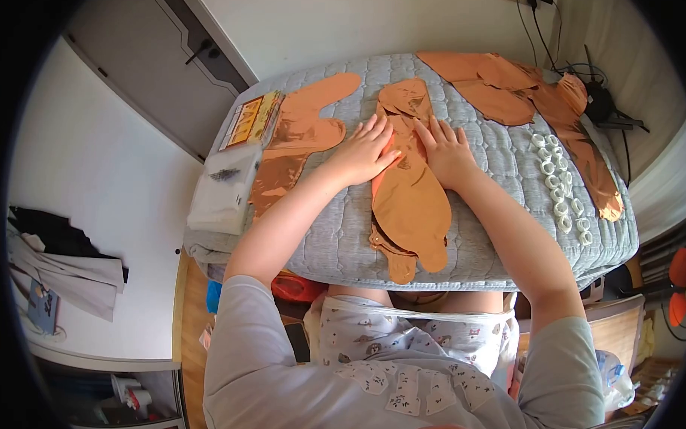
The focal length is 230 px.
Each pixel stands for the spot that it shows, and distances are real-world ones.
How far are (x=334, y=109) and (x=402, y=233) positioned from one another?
0.348 m

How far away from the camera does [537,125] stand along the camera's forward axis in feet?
1.113

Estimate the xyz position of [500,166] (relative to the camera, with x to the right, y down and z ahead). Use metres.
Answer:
(0.287, -0.092, 0.342)

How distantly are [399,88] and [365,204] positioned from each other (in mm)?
301

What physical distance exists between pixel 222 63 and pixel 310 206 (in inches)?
35.41

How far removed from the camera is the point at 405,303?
0.996 metres

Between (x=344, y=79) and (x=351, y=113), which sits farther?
(x=344, y=79)

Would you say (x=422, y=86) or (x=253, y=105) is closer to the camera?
(x=422, y=86)

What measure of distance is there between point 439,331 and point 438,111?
514 millimetres

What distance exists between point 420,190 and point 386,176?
0.065m

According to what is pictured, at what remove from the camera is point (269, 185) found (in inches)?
18.75

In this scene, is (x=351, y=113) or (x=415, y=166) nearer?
(x=415, y=166)

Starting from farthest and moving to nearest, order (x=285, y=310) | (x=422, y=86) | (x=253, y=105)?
(x=285, y=310) > (x=253, y=105) > (x=422, y=86)

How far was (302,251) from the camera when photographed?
40.9 cm

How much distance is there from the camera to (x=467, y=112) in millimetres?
403

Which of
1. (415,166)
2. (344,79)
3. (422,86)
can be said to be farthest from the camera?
(344,79)

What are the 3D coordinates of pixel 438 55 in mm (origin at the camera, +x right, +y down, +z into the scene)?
(257, -452, 491)

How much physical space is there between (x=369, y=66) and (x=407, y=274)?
54.7 cm

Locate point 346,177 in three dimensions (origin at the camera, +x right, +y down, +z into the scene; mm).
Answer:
(5, -62, 381)

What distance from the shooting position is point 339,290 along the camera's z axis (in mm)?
583

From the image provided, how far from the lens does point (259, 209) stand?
457mm

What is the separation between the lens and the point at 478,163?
35.7 cm

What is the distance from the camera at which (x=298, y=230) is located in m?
0.371
